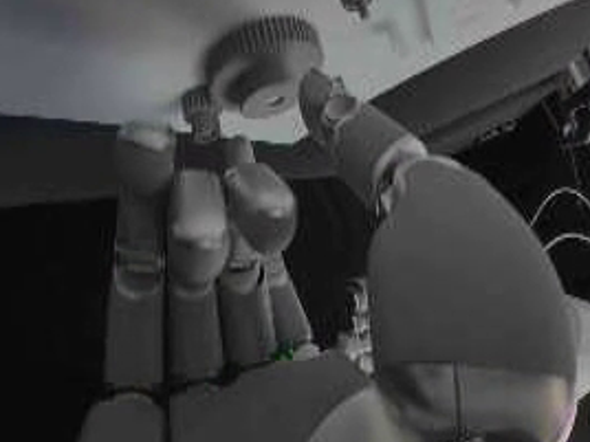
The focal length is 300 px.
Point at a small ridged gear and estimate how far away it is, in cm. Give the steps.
Location: (260, 64)
Edges: (208, 81), (322, 53)
Apparent span = sqrt((322 - 208)^2 + (81 - 53)^2) = 117 px
Actual span: about 5.5 cm
Distance from the camera = focal length * actual span / apparent span = 300 * 5.5 / 117 = 14.1 cm
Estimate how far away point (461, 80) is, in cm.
34.7
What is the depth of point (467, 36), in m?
0.204
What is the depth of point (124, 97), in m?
0.126
